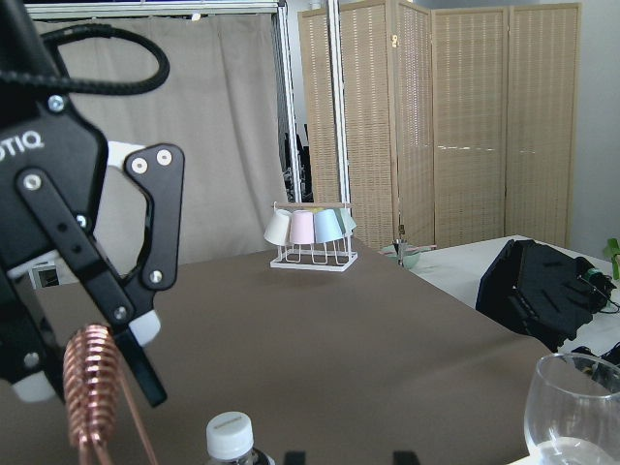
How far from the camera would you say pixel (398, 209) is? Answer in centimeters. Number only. 197.9
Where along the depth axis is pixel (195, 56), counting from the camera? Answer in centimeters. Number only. 184.7
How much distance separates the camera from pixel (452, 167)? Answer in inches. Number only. 89.6
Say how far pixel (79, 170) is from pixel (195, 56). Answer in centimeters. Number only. 183.9
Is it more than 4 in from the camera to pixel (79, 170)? Yep.
